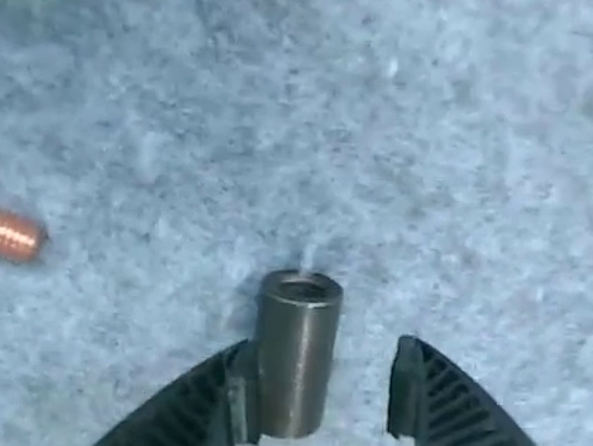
Estimate depth: the sleeve at pixel [296, 353].
0.132 metres.

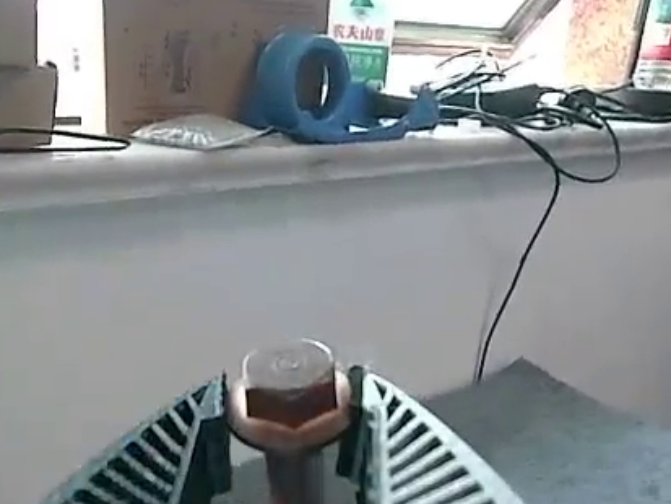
Estimate depth: the spot at pixel [330, 243].
0.585 metres.

